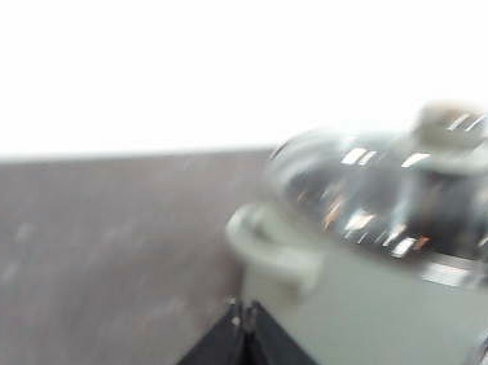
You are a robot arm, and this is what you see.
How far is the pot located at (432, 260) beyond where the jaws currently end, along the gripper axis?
That'd be 18.1 cm.
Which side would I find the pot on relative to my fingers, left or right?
Easy: right.
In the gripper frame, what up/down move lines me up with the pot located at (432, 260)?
Go 7.0 cm down.
